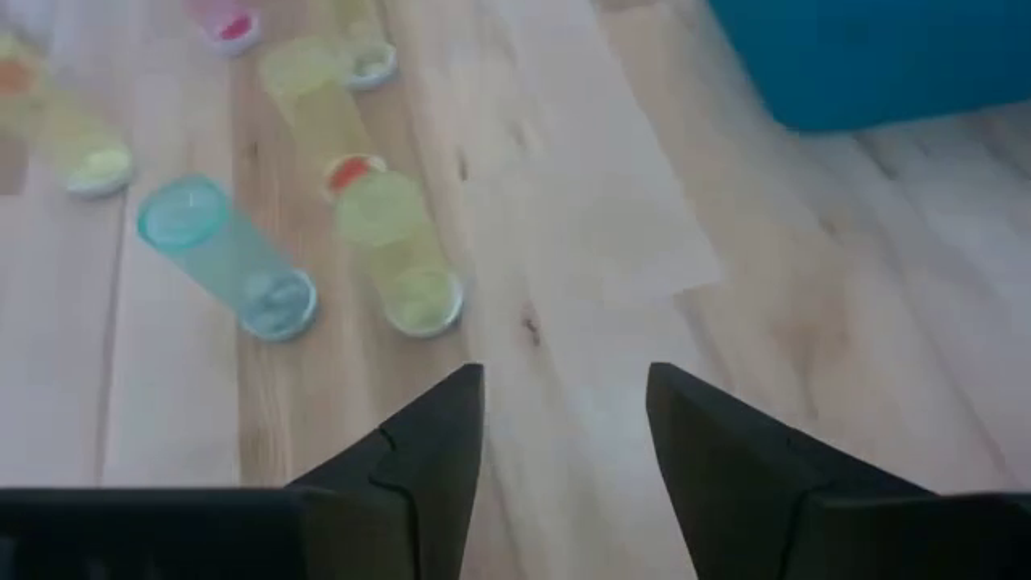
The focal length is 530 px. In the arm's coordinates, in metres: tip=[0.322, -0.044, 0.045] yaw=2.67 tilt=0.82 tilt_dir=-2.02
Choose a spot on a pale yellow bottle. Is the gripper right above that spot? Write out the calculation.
Pale yellow bottle: pixel (384, 224)
Spot straight below the gripper: (555, 441)
Offset right in the picture ≈ -0.046 m
Offset up in the picture ≈ 0.043 m
Picture right, in the arm's axes = (cos(yaw), sin(yaw)) = (cos(2.67), sin(2.67)) = (-0.891, 0.454)
Picture up, in the arm's axes = (-sin(yaw), cos(yaw)) = (-0.454, -0.891)
Move = offset right * picture right + offset up * picture up = -0.046 * (-0.891, 0.454) + 0.043 * (-0.454, -0.891) = (0.021, -0.059) m
Goal = tip + move = (0.322, -0.044) + (0.021, -0.059) = (0.343, -0.103) m
Distance to move = sqrt(0.021^2 + (-0.059)^2) = 0.063 m
Lined up (within 0.02 m)? 0.063 >= 0.02, so no
